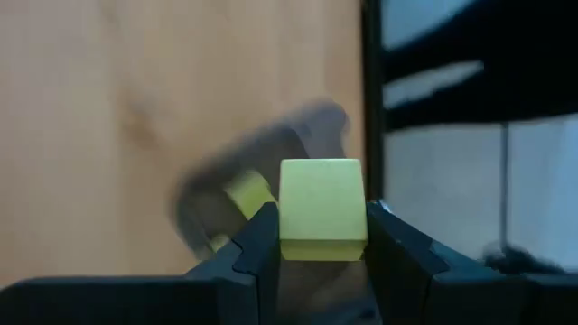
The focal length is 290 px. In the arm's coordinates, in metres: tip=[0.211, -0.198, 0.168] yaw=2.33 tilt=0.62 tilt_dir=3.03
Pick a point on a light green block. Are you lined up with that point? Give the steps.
Light green block: pixel (322, 209)
Going straight down, the gripper lands at: (318, 216)
Offset right in the picture ≈ -0.006 m
Offset up in the picture ≈ 0.004 m
Picture right, in the arm's axes = (cos(yaw), sin(yaw)) = (cos(2.33), sin(2.33)) = (-0.688, 0.725)
Picture up, in the arm's axes = (-sin(yaw), cos(yaw)) = (-0.725, -0.688)
Move = offset right × picture right + offset up × picture up = -0.006 × (-0.688, 0.725) + 0.004 × (-0.725, -0.688) = (0.001, -0.007) m
New position = tip + move = (0.211, -0.198) + (0.001, -0.007) = (0.212, -0.205) m
Length of the move = √(0.001² + (-0.007)²) = 0.007 m
Lined up (within 0.02 m)? 0.007 < 0.02, so yes
